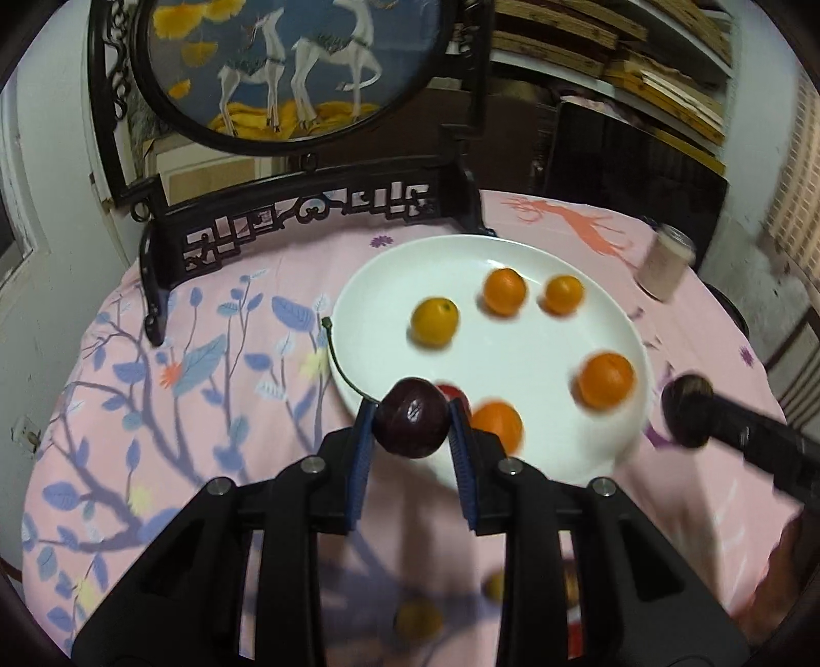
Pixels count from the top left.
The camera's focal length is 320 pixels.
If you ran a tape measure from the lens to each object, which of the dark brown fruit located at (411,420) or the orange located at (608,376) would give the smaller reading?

The dark brown fruit

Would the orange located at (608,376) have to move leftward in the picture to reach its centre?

Yes

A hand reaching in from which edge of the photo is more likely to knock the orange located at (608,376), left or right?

Right

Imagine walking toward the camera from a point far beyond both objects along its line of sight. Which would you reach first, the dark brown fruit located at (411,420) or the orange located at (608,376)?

The orange

